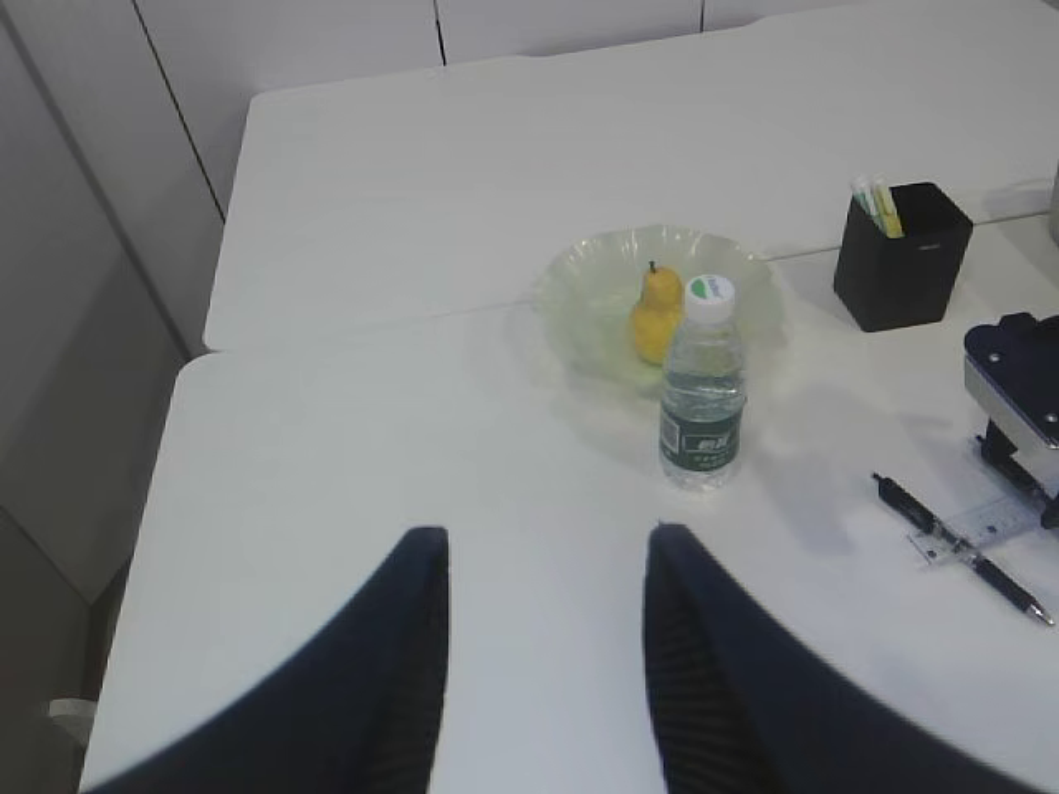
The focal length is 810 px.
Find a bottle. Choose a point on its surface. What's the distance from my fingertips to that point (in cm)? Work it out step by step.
Where the fingertips would meet: pixel (545, 584), depth ≈ 12.0 cm
Bottle: pixel (704, 397), depth ≈ 55.2 cm
Ahead = object depth − fingertip depth = 55.2 − 12.0 = 43.2 cm
Right of the fingertips ≈ 11.6 cm
Down from the fingertips ≈ -1.3 cm
Straight-line distance = √(ahead² + right² + down²) = √(43.2² + 11.6² + (-1.3)²) = 44.7 cm
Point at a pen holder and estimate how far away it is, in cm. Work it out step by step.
Position in the image: (896, 282)
Opposite edges: (887, 327), (917, 183)
Span in the image = √((917 − 887)² + (327 − 183)²) = 147 px
True span ≈ 12.8 cm
Depth = focal length × true span / span in the image = 810 × 12.8 / 147 = 70.5 cm
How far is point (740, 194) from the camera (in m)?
0.92
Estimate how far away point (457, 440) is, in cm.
68.4
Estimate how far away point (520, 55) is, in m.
1.25
